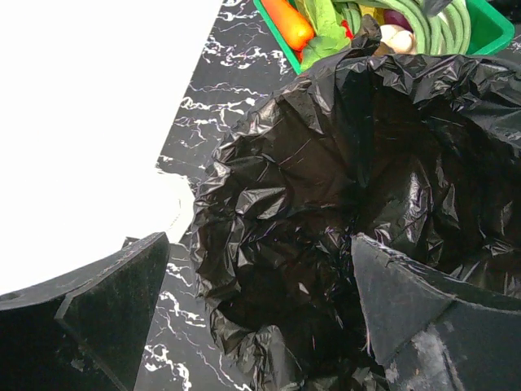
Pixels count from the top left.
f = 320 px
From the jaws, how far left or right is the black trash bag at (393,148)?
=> With respect to the gripper tips, the lateral displacement of the black trash bag at (393,148) is 5.4 inches right.
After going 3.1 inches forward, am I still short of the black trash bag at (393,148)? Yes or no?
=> yes
